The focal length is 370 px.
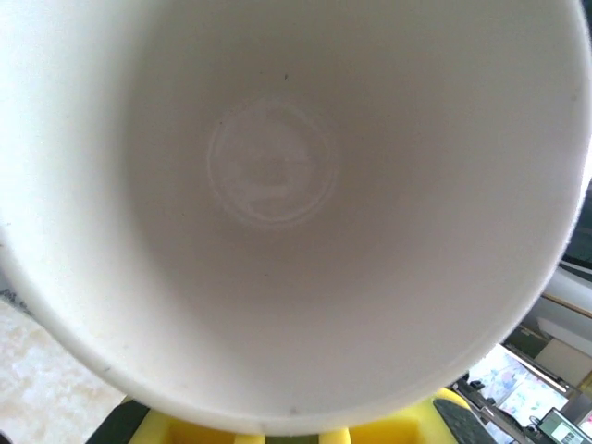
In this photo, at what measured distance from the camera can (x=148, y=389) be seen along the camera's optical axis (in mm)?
52

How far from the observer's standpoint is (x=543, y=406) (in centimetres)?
251.1

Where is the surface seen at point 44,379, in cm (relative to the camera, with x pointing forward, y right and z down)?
(50.5, -34.4, 21.7)

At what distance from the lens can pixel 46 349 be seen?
551mm

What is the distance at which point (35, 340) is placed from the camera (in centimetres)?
54.8

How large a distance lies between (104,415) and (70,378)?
0.246ft

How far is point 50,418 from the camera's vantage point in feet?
1.522

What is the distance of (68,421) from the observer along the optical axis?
47.9 centimetres

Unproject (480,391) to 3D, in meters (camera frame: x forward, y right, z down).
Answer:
(2.585, 1.369, 1.197)

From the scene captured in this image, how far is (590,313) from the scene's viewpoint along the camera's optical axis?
1878 mm

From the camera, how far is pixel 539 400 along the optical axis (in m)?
2.524

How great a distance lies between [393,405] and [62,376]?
0.624 meters

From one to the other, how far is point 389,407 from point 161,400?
0.033 m

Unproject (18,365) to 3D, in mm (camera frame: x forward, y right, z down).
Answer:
(492, -372, 192)

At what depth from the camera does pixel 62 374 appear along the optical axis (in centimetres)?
53.4
